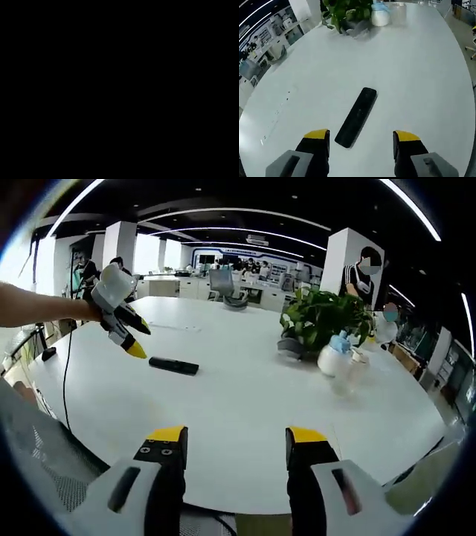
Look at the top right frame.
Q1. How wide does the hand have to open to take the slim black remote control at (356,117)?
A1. approx. 0.043m

